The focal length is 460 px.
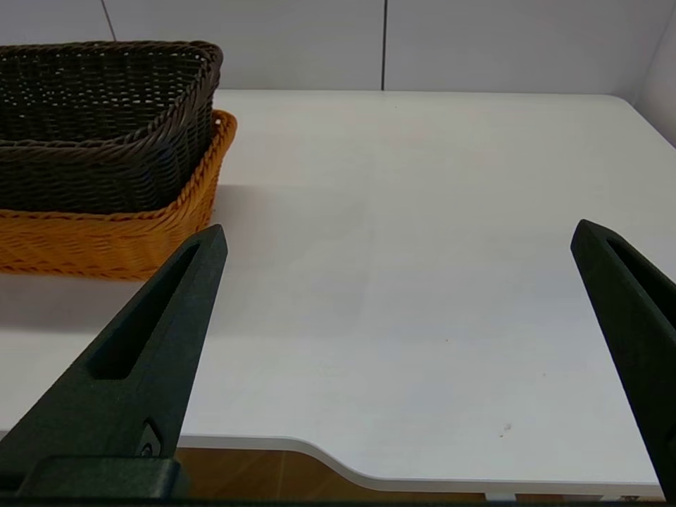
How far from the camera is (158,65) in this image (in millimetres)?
437

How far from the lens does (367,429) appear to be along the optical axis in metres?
0.27

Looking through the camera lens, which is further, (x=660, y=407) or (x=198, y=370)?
(x=198, y=370)

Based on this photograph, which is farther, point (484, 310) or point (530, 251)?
point (530, 251)

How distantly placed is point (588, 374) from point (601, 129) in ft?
1.39

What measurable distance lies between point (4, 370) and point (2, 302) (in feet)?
0.26

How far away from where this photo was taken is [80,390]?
0.248 ft

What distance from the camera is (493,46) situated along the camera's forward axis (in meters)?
0.64

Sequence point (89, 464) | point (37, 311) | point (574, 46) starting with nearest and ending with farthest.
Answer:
point (89, 464), point (37, 311), point (574, 46)

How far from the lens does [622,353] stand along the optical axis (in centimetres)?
9.6

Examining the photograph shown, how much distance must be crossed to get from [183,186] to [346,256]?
0.15 m

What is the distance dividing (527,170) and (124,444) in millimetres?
515

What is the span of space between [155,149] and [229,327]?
0.13 meters

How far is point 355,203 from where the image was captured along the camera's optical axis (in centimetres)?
46.2

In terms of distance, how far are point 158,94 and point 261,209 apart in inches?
5.84

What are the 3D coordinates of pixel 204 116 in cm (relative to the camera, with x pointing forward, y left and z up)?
(39.1, 11.3, 11.6)

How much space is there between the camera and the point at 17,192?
328mm

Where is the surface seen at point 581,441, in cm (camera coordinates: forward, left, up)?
(25.4, -14.0, -10.8)

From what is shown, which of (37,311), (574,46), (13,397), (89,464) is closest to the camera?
(89,464)

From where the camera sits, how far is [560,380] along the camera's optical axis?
0.29 meters

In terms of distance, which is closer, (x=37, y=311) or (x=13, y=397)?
(x=13, y=397)

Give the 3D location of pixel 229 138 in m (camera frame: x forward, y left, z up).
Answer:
(0.422, 0.099, 0.106)

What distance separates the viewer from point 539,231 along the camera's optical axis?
41.4cm
